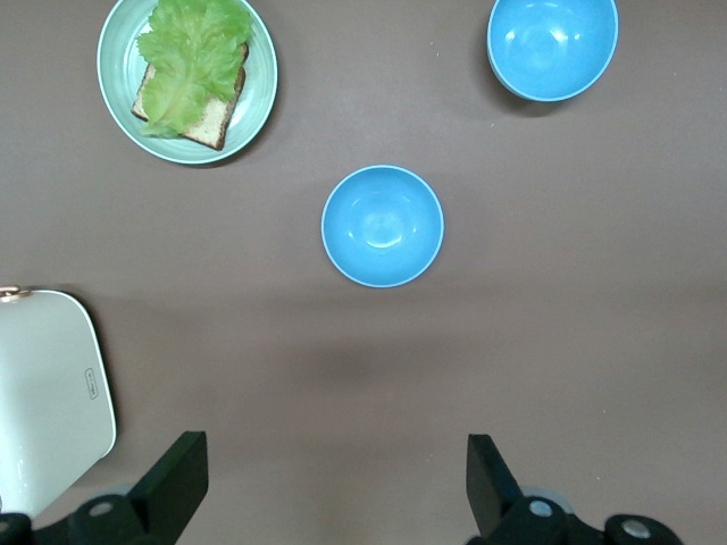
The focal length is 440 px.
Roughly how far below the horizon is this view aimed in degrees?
~81 deg
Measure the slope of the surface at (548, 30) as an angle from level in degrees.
~7 deg
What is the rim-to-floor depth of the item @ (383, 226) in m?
~0.03 metres
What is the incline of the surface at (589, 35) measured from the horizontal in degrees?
~49 deg
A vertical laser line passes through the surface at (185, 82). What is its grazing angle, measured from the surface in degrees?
~85 deg
